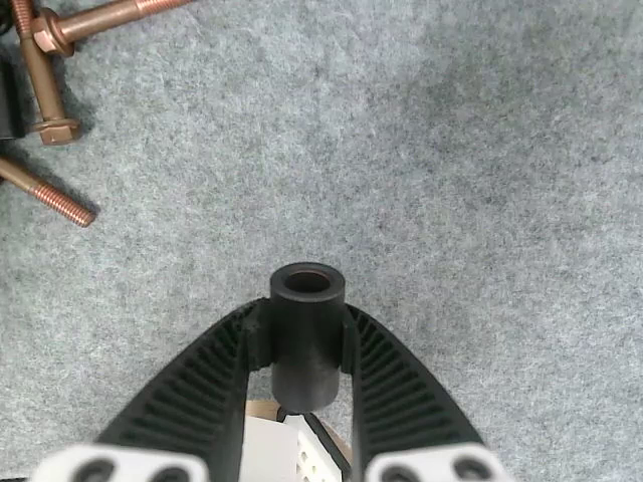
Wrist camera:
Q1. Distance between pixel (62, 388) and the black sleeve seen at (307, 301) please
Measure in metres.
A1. around 0.215 metres

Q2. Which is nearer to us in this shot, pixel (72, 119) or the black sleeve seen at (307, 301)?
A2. the black sleeve seen at (307, 301)

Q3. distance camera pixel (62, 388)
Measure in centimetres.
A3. around 25.8 centimetres

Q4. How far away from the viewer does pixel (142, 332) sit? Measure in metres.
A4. around 0.250 metres

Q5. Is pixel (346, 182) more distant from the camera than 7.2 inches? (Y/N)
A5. Y

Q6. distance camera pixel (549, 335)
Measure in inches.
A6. around 10.2 inches

